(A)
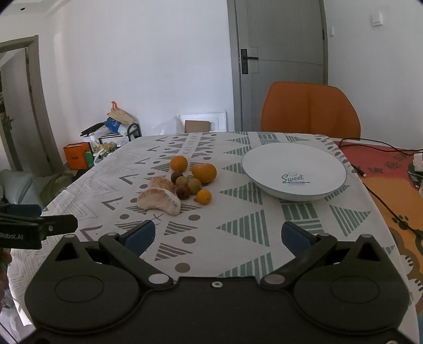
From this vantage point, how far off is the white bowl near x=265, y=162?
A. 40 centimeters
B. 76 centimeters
A. 40 centimeters
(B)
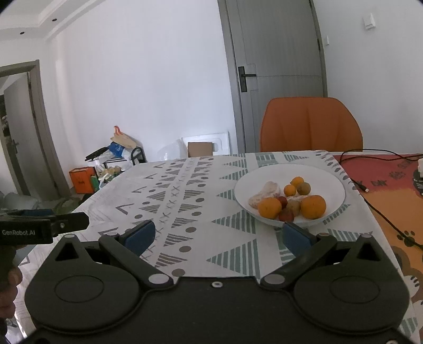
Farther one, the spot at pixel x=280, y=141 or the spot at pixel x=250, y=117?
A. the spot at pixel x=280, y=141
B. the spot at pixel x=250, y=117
B. the spot at pixel x=250, y=117
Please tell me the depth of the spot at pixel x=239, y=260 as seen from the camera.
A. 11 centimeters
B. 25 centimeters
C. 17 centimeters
B. 25 centimeters
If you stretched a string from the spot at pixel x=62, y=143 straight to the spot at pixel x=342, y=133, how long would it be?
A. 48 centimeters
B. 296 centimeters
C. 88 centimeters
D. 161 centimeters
B. 296 centimeters
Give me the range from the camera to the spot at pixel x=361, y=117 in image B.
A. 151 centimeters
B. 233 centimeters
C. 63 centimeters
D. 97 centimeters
D. 97 centimeters
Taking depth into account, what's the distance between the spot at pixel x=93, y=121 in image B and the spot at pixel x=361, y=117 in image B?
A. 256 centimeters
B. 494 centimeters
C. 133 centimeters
A. 256 centimeters
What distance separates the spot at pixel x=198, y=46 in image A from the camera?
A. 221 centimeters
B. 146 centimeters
B. 146 centimeters
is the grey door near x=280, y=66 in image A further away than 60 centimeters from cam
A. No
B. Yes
B. Yes
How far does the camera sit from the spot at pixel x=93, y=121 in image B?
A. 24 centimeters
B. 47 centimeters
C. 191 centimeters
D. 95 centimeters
C. 191 centimeters
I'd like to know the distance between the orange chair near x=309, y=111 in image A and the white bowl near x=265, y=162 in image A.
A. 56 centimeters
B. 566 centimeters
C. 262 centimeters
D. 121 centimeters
A. 56 centimeters
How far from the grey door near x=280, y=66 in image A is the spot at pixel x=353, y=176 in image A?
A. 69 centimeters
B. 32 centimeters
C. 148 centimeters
C. 148 centimeters
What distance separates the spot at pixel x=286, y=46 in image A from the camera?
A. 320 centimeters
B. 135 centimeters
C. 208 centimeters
B. 135 centimeters
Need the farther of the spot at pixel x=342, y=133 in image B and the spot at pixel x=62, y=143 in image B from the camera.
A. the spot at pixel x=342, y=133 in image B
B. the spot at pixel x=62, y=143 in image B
B. the spot at pixel x=62, y=143 in image B
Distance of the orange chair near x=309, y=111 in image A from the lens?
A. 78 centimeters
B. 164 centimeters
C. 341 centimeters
A. 78 centimeters
